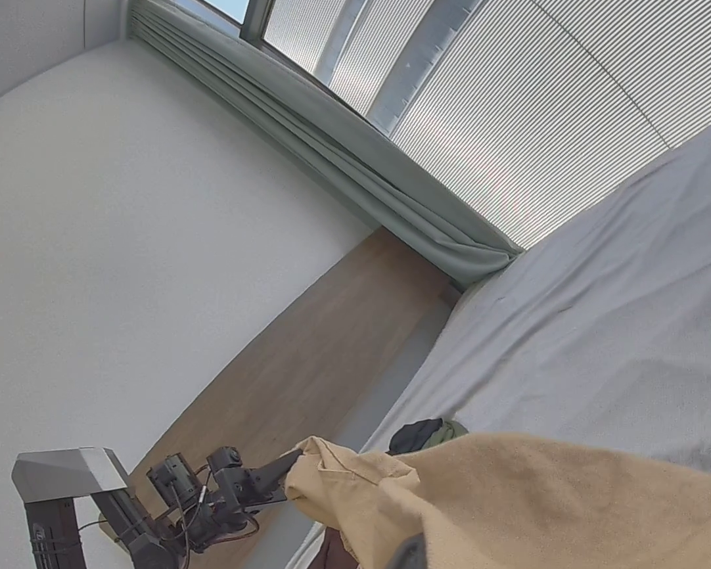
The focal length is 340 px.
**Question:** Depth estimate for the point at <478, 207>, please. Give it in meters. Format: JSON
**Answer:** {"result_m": 1.309}

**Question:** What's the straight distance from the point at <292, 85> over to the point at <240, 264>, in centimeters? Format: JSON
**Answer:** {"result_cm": 76.2}

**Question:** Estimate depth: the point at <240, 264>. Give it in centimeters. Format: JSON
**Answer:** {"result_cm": 126.5}

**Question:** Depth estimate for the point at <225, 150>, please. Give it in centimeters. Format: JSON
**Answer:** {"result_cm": 153.8}

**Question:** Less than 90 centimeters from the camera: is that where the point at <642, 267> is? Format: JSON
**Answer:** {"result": true}

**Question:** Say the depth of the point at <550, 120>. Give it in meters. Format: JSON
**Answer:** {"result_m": 0.986}

